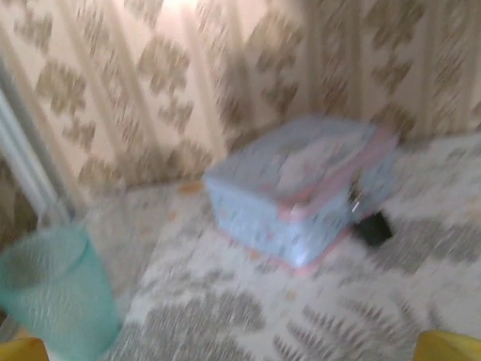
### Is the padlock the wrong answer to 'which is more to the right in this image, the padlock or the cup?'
no

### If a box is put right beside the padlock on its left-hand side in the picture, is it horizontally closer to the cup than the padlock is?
yes

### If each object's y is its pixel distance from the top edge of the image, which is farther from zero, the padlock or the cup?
the cup

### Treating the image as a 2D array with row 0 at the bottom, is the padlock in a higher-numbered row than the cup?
yes

